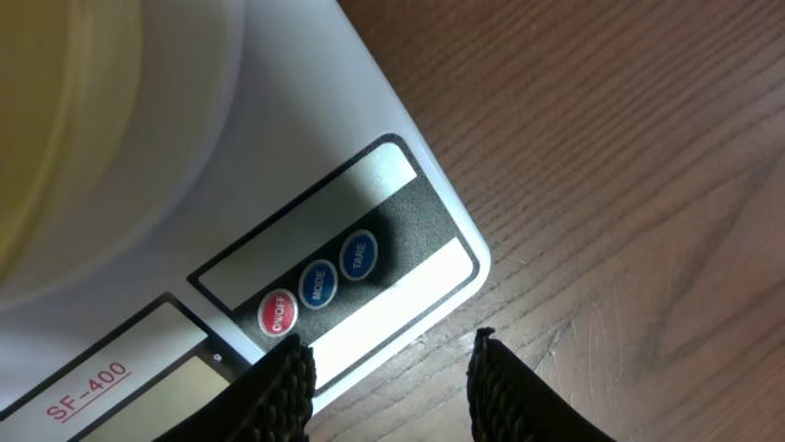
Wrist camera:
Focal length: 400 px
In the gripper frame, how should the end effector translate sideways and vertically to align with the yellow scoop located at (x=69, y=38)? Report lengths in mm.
left 60 mm, then up 70 mm
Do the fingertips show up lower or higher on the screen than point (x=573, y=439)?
higher
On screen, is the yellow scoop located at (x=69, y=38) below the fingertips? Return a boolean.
false
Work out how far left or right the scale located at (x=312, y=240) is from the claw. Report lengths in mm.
left 22 mm
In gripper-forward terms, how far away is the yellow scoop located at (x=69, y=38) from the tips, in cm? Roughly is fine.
1 cm
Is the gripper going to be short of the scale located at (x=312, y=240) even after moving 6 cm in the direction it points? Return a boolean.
false
